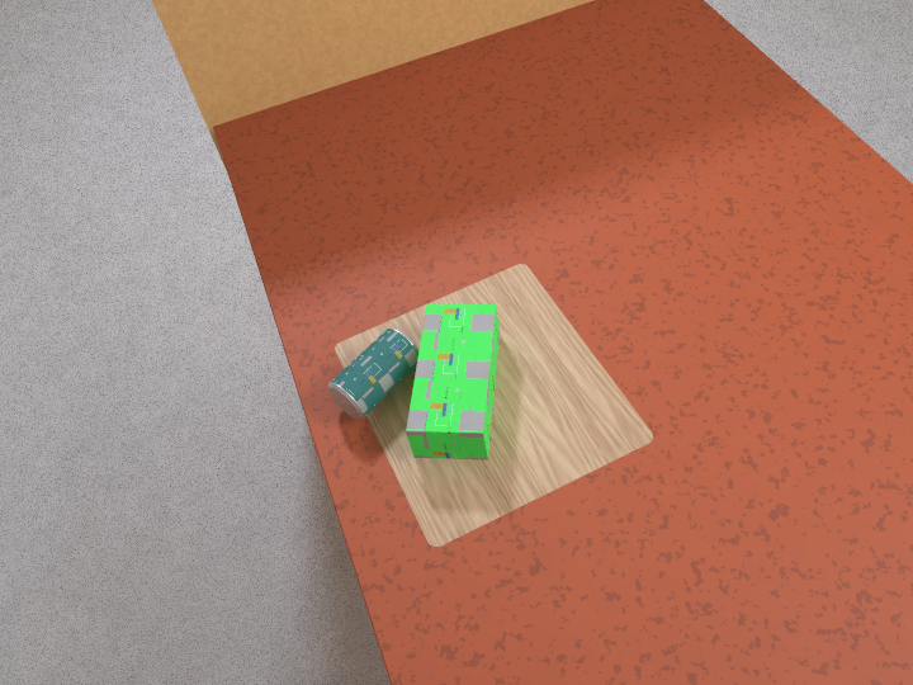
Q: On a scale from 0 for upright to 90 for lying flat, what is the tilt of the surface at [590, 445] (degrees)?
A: 90 deg
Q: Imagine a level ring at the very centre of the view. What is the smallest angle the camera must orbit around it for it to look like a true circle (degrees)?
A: 38 deg
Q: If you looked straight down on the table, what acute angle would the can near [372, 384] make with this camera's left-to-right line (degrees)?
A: 49 deg
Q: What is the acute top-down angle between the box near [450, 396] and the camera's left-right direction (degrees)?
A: 84 deg
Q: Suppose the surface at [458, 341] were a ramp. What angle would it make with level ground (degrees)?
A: 0 deg
